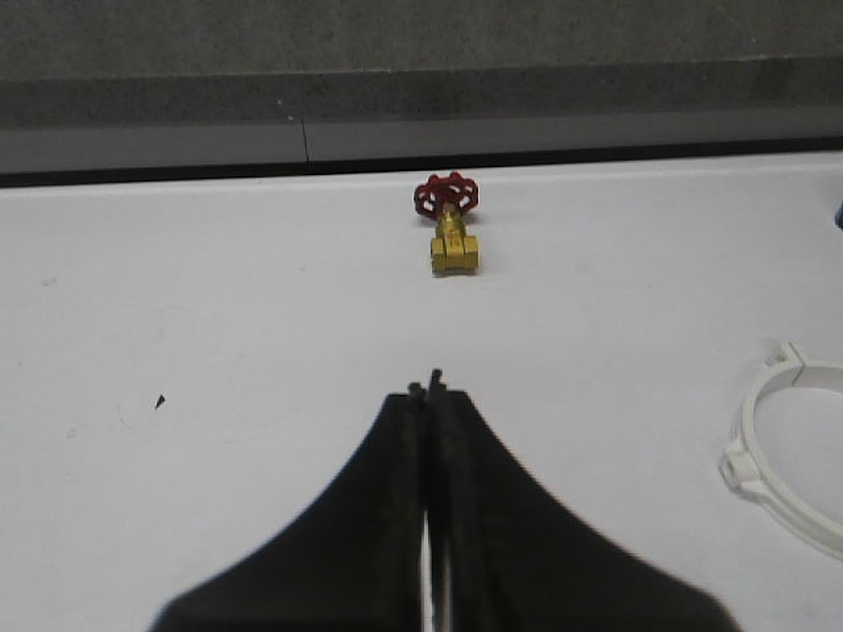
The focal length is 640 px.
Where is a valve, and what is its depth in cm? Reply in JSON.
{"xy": [443, 200], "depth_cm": 49.9}
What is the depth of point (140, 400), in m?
0.404
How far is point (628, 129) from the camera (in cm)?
56.5
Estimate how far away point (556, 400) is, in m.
0.403
